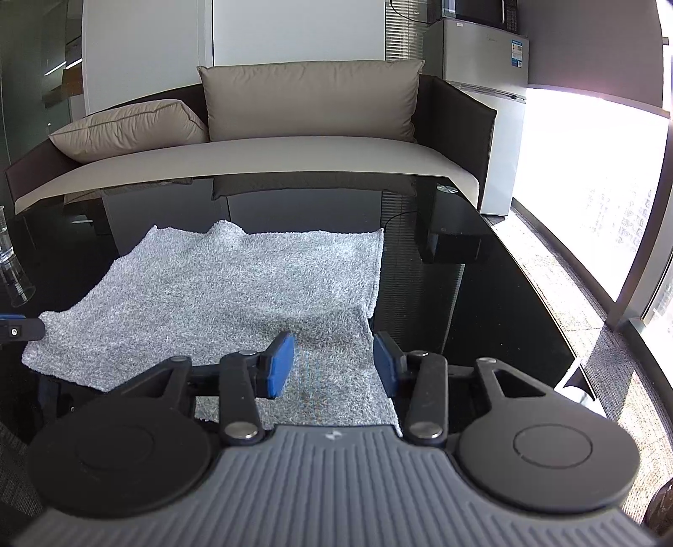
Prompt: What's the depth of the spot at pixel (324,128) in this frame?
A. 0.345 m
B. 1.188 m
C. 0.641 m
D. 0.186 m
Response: B

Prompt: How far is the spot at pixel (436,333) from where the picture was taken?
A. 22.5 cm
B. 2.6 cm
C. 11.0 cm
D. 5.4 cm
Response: A

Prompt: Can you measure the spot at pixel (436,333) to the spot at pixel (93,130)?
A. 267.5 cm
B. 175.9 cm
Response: B

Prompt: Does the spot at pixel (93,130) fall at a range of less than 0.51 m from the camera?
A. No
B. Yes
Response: A

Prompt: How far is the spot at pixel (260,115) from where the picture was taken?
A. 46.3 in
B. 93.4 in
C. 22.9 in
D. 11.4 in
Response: A

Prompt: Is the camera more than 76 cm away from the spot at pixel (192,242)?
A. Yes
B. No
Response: B

